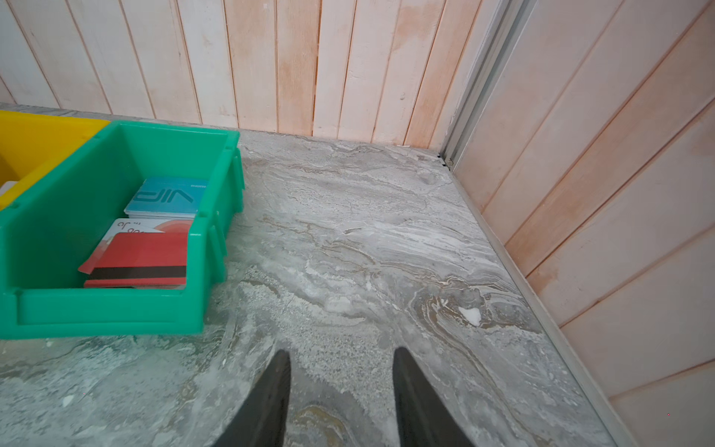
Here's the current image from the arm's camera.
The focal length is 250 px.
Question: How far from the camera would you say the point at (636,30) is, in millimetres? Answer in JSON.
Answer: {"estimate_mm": 244}

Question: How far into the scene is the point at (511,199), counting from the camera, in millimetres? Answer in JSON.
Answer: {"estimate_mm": 381}

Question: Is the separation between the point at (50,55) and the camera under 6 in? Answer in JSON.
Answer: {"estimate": false}

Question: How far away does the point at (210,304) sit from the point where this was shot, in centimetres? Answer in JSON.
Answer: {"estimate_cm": 21.5}

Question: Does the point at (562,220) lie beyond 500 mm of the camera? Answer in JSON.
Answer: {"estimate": false}

